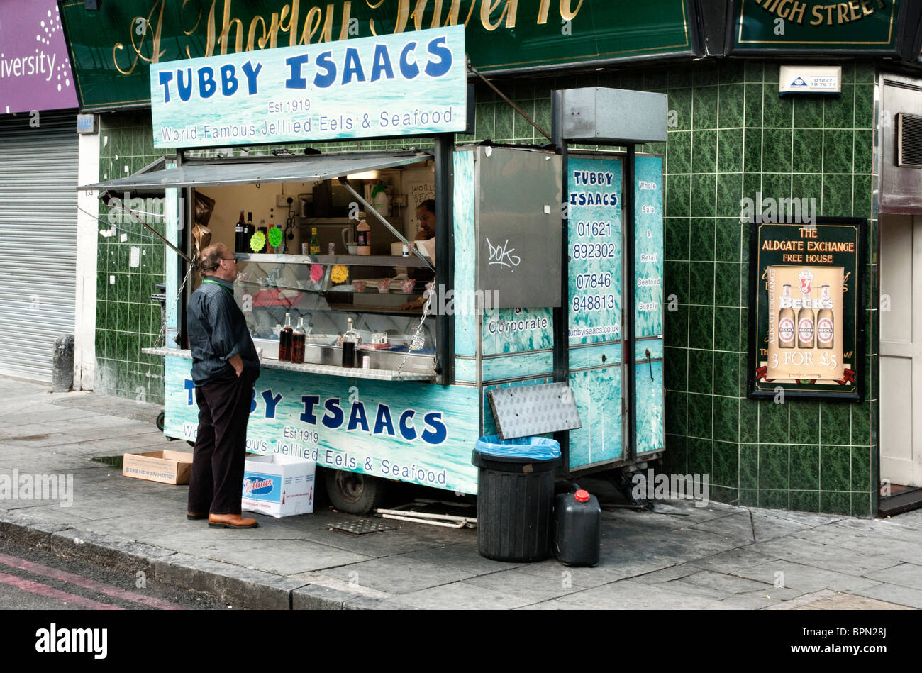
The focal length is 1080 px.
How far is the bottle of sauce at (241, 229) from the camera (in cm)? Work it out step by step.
Endpoints: (241, 211), (241, 252)
True size ≈ 35.5 cm
Size in the image = 252 - 211 = 41 px
Distance from the camera = focal length * true size / size in the image = 1080 * 35.5 / 41 = 935.1 cm
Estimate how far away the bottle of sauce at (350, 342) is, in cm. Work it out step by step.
Endpoints: (351, 317), (347, 367)
True size ≈ 36.6 cm
Size in the image = sqrt((351 - 347)^2 + (367 - 317)^2) = 50 px
Distance from the camera = focal length * true size / size in the image = 1080 * 36.6 / 50 = 790.6 cm
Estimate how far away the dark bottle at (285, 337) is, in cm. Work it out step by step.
Endpoints: (287, 312), (283, 361)
True size ≈ 37.0 cm
Size in the image = sqrt((287 - 283)^2 + (361 - 312)^2) = 49 px
Distance from the camera = focal length * true size / size in the image = 1080 * 37.0 / 49 = 815.5 cm
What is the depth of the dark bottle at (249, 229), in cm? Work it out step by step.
Endpoints: (251, 211), (247, 252)
True size ≈ 35.2 cm
Size in the image = sqrt((251 - 247)^2 + (252 - 211)^2) = 41 px
Distance from the camera = focal length * true size / size in the image = 1080 * 35.2 / 41 = 927.2 cm
